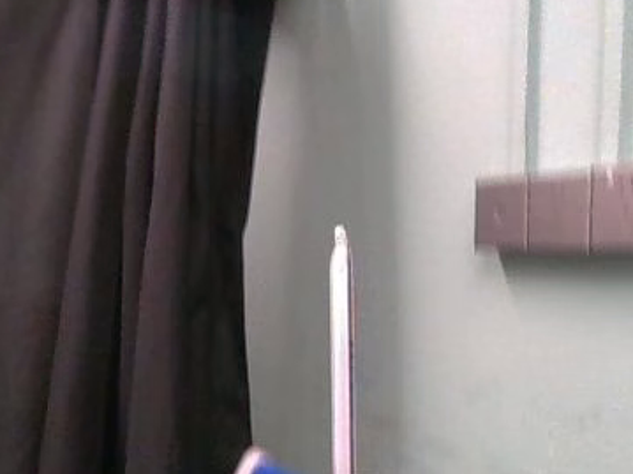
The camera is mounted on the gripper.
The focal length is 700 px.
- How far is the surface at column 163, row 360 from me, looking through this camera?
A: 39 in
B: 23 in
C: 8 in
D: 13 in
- A: 39 in
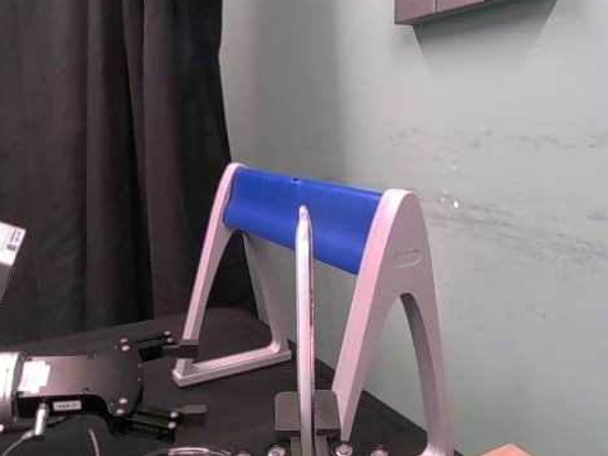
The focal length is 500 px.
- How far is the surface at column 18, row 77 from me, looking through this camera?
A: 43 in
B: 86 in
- A: 43 in
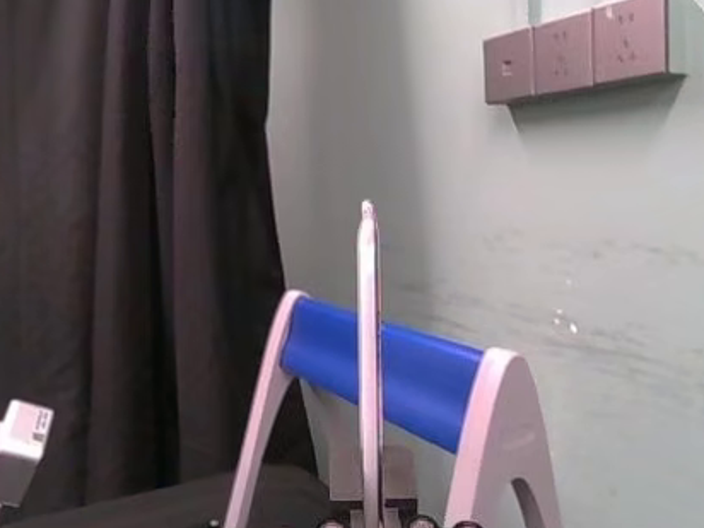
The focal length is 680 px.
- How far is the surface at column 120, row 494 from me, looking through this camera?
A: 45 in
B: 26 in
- A: 45 in
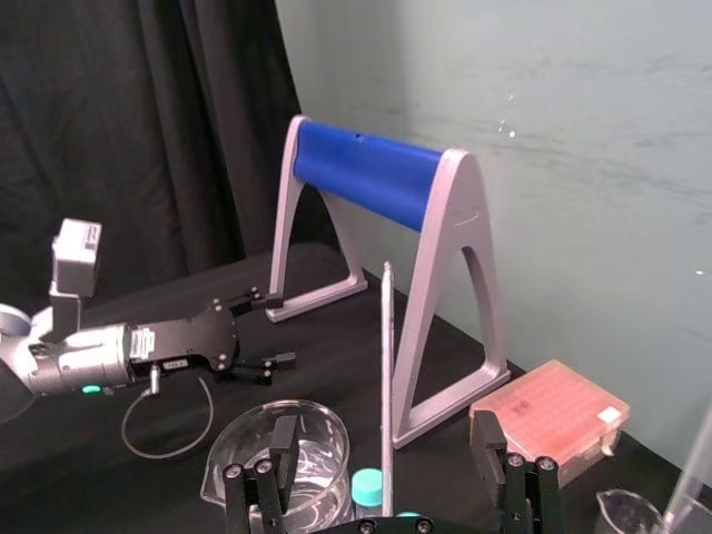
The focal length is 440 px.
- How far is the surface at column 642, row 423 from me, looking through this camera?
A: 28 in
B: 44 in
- A: 28 in
